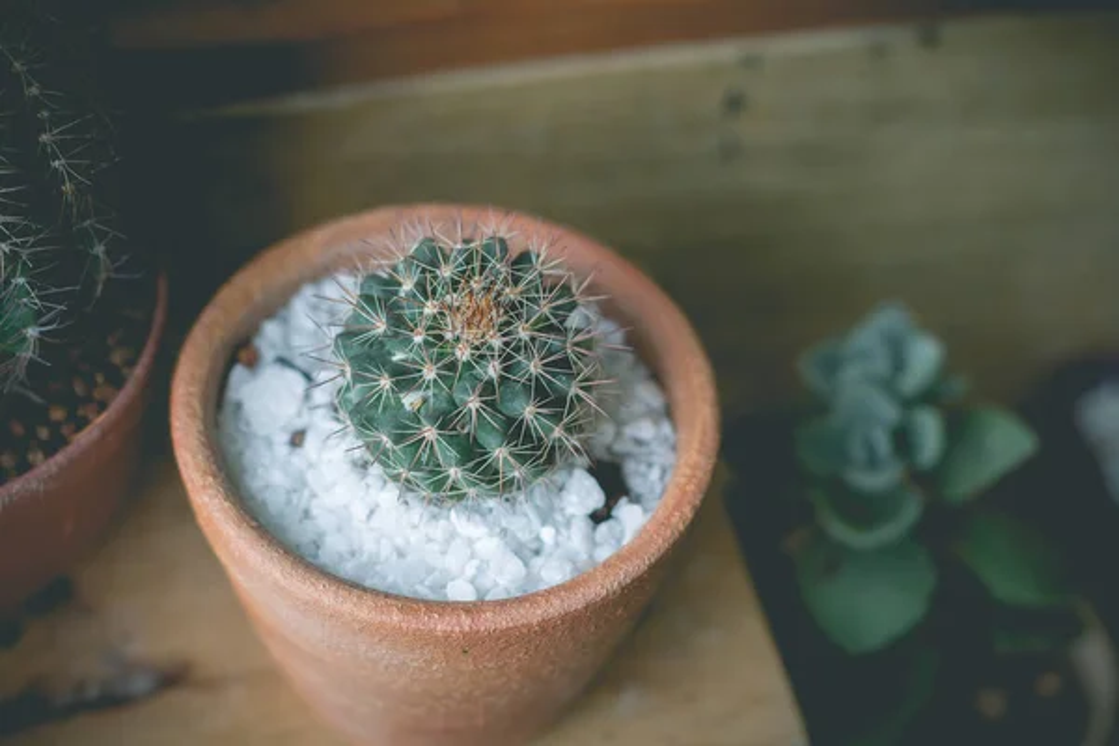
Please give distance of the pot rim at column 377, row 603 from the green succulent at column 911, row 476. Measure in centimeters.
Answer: roughly 15.2 cm
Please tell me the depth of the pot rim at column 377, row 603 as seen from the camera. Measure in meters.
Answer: Approximately 0.246 m.
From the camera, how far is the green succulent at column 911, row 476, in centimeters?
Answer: Its depth is about 36.2 cm.
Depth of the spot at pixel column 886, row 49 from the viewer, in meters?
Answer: Approximately 0.378 m.
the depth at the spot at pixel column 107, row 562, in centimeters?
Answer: Maybe 30.1 cm.
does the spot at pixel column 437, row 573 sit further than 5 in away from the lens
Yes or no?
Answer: yes
